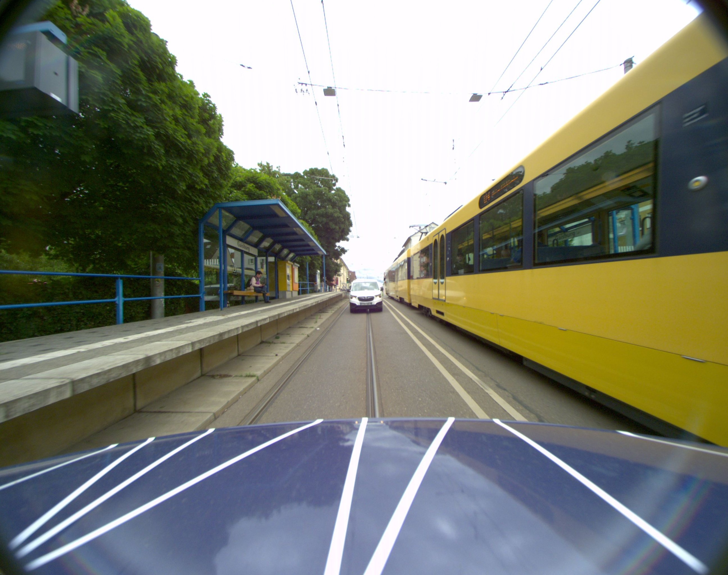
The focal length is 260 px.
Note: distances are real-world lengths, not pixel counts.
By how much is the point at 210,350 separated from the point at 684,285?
465 centimetres

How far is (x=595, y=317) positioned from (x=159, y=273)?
11017 millimetres

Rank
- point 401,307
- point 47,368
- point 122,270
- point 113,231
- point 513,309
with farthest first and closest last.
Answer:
point 401,307 → point 122,270 → point 113,231 → point 513,309 → point 47,368

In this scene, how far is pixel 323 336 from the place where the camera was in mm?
8470

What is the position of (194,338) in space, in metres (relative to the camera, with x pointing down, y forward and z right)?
(0.75, 4.00, -2.68)

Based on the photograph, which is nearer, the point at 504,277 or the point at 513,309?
the point at 513,309

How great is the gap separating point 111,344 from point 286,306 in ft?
19.6

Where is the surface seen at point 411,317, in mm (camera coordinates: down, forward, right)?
(1297, 12462, 2224)

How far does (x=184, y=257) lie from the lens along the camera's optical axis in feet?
23.5

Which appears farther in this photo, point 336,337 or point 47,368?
point 336,337

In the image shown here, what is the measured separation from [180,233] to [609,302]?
28.9ft

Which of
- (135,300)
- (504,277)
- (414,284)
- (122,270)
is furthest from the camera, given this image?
(414,284)

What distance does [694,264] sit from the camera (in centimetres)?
171

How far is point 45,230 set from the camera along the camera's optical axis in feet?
16.9

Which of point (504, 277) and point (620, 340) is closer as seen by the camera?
point (620, 340)

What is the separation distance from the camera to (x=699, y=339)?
1.69 metres

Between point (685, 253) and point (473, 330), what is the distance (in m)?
3.81

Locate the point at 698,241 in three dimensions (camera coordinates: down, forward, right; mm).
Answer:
(-325, 1693, 2207)

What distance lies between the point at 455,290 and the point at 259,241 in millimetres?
8500

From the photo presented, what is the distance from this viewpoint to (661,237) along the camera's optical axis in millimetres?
1899

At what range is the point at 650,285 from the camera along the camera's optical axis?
1.97 meters

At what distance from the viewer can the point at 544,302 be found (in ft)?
10.4

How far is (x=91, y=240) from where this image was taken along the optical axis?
697 centimetres
